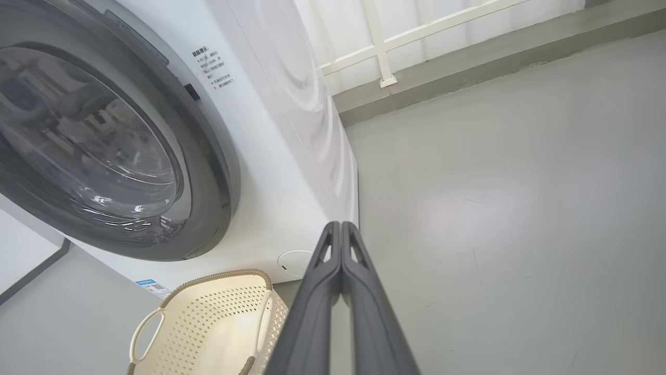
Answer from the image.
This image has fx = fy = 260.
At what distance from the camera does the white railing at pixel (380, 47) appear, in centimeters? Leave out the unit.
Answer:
96.0
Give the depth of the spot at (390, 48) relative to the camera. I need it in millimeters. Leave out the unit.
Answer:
966
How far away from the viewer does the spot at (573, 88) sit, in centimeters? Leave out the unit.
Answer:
71.6
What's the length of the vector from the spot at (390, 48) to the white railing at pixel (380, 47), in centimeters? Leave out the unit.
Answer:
4.2
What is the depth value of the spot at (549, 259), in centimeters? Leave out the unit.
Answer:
41.9
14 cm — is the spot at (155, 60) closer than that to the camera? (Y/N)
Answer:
N.
